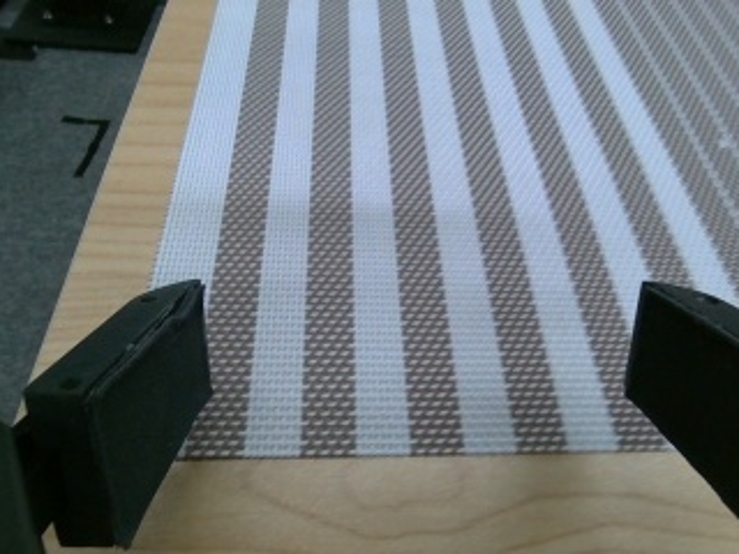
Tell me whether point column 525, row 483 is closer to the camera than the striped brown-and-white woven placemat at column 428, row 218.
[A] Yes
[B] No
A
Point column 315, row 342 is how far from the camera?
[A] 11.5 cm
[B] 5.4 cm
A
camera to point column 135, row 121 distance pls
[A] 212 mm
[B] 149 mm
B
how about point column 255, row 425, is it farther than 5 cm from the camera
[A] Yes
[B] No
A
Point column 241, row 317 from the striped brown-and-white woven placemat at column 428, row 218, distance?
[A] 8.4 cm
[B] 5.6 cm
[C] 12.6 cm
B
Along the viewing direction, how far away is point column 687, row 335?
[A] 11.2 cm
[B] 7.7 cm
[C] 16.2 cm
B
